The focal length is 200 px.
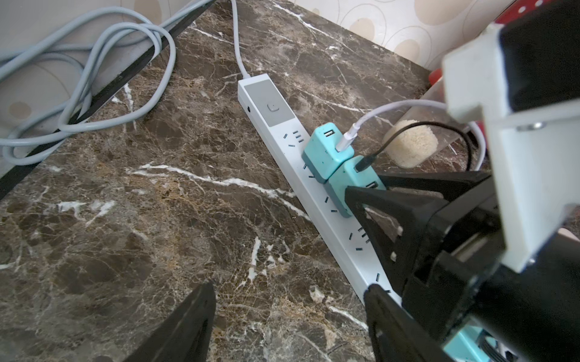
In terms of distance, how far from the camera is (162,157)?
0.225m

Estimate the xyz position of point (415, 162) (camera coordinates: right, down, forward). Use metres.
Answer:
(0.182, -0.024, 0.288)

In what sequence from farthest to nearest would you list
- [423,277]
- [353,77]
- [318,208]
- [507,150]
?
1. [353,77]
2. [318,208]
3. [423,277]
4. [507,150]

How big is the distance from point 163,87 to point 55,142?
0.121 meters

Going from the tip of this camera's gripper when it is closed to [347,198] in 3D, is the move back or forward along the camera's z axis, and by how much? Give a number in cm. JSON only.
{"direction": "forward", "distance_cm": 8.1}

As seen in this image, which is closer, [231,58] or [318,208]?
[318,208]

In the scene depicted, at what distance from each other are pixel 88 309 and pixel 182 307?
156 mm

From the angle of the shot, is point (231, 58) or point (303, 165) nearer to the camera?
point (303, 165)

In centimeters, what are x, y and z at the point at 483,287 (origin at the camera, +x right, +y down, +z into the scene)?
(9.2, 4.7, 9.5)

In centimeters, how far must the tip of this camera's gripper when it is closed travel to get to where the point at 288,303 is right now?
11.6

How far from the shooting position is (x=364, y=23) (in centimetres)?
44.9

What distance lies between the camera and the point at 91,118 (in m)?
0.225

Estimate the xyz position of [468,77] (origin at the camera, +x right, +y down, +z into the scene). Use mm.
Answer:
(75, -40, 84)

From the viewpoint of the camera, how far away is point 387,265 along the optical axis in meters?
0.142

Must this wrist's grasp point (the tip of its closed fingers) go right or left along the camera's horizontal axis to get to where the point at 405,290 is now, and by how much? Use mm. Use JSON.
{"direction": "right", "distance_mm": 64}

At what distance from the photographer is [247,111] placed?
26.7 cm

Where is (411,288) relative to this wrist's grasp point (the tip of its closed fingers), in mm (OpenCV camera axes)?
(64, 1, 9)

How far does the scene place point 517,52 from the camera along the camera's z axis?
0.231ft

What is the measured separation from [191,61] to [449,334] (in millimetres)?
370

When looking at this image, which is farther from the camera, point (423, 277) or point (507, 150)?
point (423, 277)

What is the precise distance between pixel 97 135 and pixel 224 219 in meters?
0.163

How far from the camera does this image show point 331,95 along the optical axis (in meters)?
0.331

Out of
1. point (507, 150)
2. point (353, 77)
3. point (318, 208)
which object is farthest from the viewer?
point (353, 77)

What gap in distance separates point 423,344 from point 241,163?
21.7 centimetres

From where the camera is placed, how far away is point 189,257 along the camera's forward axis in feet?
0.631

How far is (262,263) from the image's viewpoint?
204mm

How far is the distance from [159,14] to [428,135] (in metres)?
0.470
